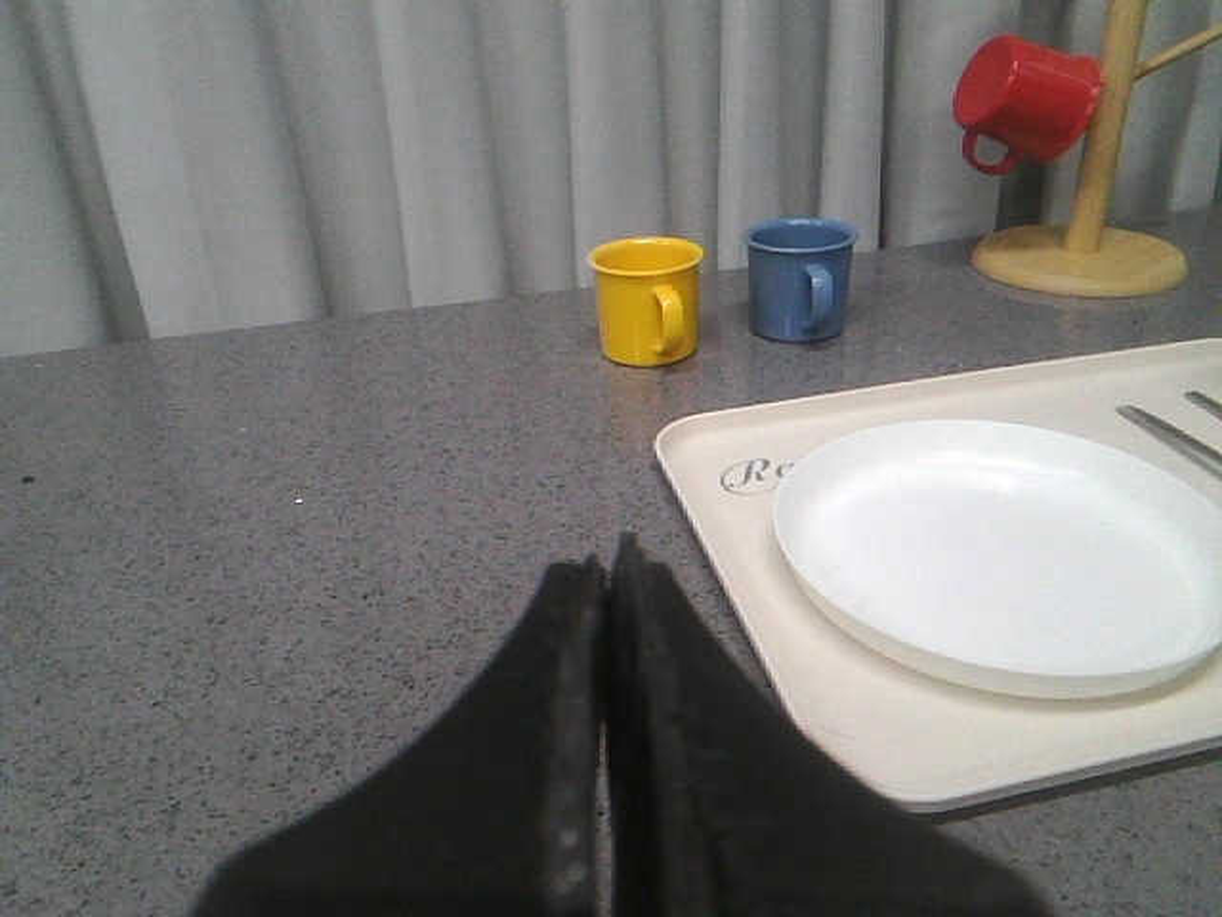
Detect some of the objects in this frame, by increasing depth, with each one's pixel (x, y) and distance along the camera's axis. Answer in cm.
beige tray: [923, 742], 32.5 cm
white plate: [990, 556], 41.5 cm
yellow mug: [648, 287], 60.1 cm
blue mug: [799, 268], 62.4 cm
red mug: [1033, 98], 66.3 cm
gray curtain: [168, 167], 68.6 cm
wooden mug rack: [1085, 256], 74.2 cm

